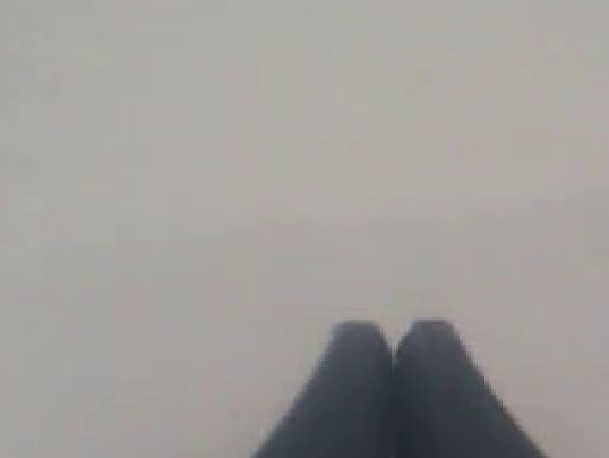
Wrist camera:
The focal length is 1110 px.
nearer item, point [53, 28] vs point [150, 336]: Point [150, 336].
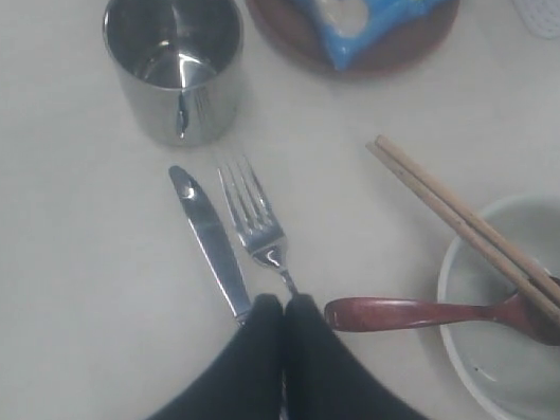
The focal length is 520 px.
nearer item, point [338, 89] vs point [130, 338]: Point [130, 338].
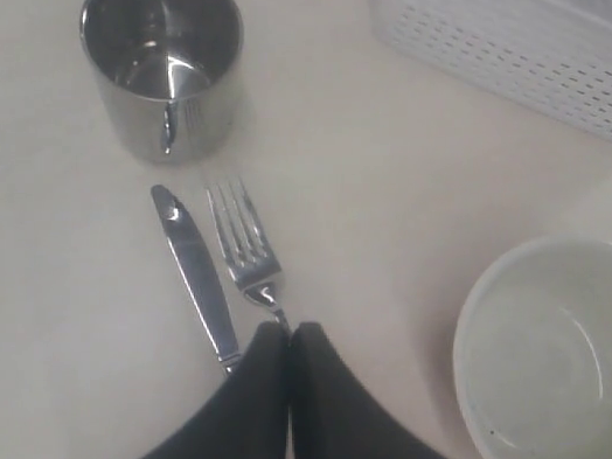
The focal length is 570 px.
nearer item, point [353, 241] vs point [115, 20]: Point [115, 20].
